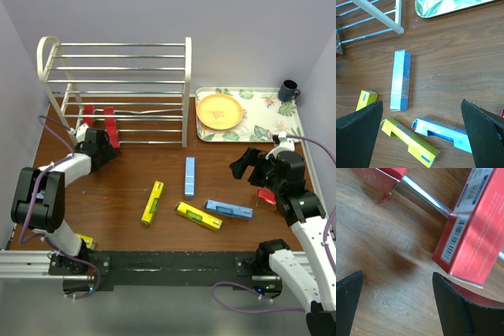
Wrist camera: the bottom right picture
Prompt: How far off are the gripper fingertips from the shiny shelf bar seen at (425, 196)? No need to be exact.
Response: 9 cm.

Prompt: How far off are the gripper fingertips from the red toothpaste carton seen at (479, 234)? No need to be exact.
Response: 9 cm.

